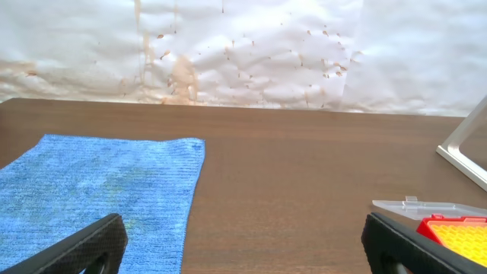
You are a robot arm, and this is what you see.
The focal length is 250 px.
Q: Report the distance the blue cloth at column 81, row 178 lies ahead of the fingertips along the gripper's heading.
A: 20.8 centimeters
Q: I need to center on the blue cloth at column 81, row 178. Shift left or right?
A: left
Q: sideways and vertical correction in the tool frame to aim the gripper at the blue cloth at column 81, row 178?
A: left 24.4 centimeters, then down 13.9 centimeters
